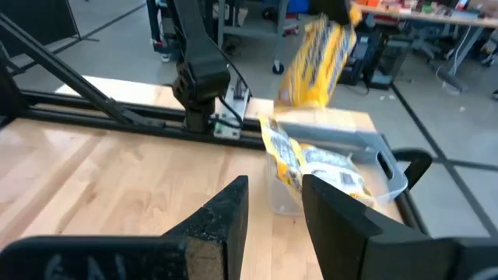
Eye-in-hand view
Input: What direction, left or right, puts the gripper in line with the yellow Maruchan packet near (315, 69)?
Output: right
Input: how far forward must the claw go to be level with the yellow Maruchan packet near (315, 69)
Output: roughly 0.196 metres
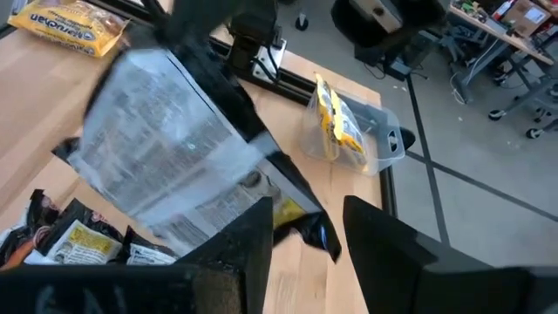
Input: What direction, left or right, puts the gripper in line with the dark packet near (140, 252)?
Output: left
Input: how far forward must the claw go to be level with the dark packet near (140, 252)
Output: roughly 0.125 metres
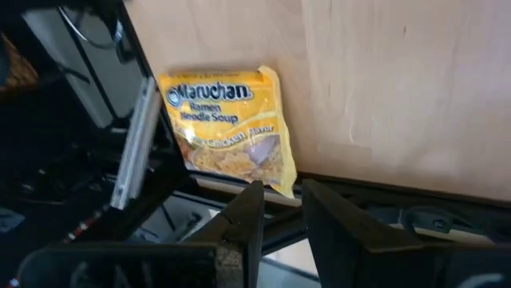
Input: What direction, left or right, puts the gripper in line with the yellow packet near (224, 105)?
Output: left
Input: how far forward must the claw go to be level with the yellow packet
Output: roughly 0.134 metres
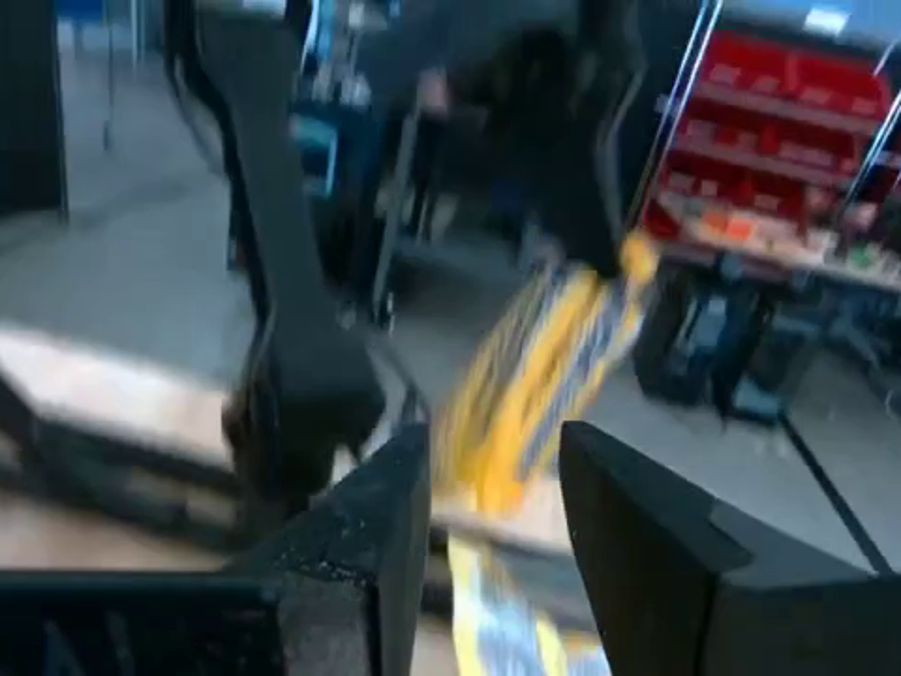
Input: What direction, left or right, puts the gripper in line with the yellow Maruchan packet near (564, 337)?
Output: right
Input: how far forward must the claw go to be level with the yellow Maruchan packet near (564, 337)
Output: roughly 0.115 metres
